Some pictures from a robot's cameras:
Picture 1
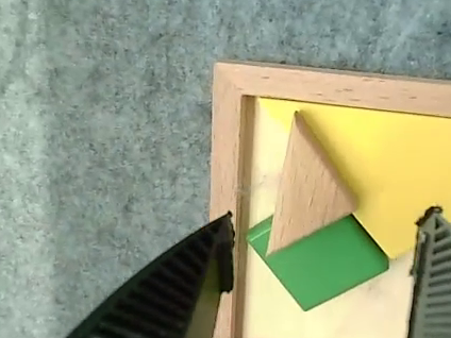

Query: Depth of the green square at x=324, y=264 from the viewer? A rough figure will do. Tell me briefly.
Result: 161 mm.
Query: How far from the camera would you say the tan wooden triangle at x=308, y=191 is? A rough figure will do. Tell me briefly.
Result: Close to 152 mm.
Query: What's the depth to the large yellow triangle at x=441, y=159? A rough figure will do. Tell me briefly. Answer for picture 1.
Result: Estimated at 138 mm.
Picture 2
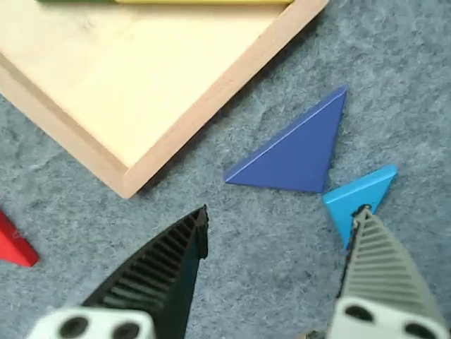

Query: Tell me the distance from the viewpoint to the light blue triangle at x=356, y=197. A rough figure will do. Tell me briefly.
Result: Close to 146 mm.
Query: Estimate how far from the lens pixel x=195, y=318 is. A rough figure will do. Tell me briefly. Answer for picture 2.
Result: 187 mm or so.
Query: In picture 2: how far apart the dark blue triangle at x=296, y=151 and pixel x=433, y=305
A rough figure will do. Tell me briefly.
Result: Around 77 mm.
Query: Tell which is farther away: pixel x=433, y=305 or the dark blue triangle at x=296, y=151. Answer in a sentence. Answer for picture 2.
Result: The dark blue triangle at x=296, y=151 is the farther one.
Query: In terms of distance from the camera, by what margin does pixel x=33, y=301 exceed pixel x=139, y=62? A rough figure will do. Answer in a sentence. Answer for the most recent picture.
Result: It's 53 mm farther away.
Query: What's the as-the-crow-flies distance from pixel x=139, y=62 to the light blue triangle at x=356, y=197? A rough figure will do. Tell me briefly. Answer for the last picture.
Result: Somewhere around 113 mm.
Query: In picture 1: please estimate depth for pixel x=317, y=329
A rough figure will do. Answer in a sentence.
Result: Pixel x=317, y=329 sits about 179 mm away.
